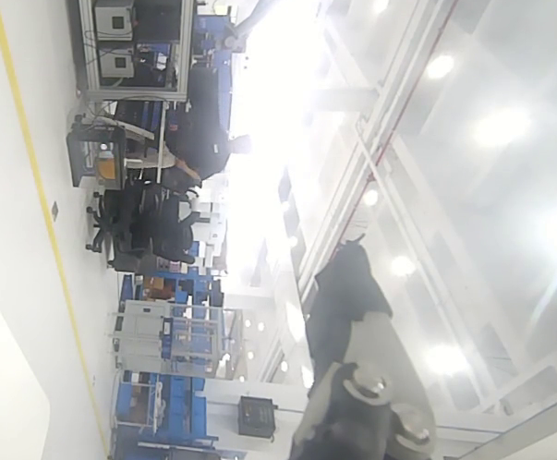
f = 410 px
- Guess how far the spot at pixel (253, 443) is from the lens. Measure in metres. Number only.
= 6.12
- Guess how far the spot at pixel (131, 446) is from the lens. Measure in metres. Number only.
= 5.38
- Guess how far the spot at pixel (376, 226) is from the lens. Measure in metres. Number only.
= 7.64
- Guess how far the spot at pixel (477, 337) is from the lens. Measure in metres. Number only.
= 6.20
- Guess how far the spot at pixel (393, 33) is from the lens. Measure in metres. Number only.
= 6.89
